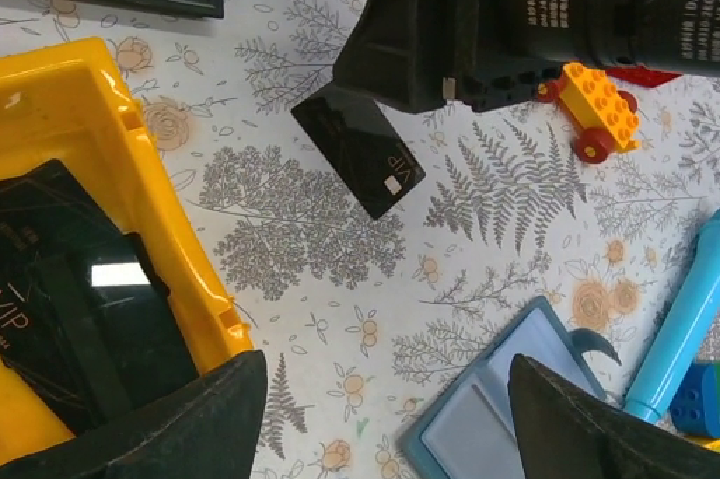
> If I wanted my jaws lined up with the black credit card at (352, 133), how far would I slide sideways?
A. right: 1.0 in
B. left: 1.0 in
B
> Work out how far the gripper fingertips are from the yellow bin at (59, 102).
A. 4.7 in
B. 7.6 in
B
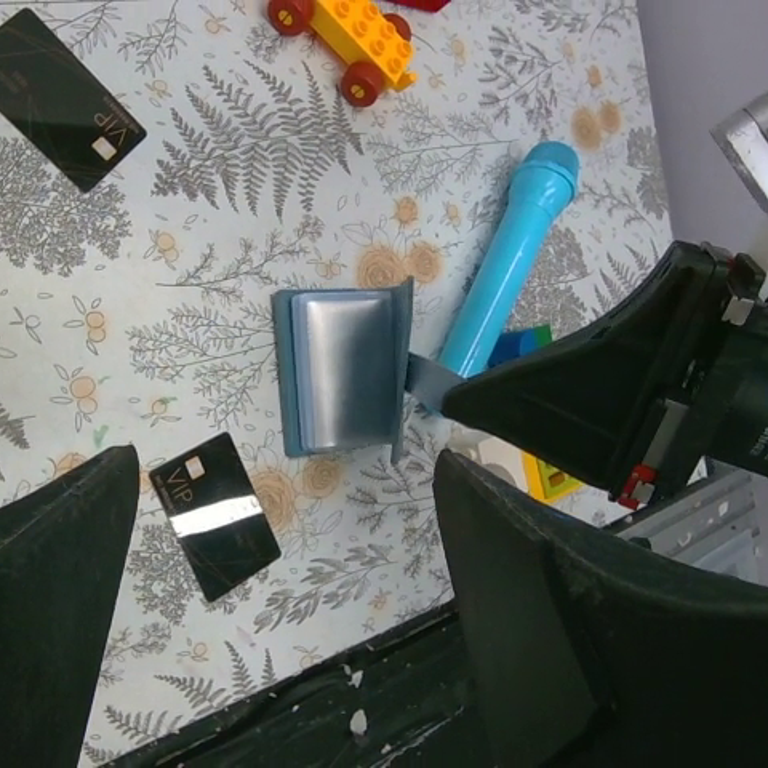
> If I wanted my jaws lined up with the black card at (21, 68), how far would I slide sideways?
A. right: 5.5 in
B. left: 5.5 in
B
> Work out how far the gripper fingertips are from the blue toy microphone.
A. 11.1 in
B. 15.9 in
B
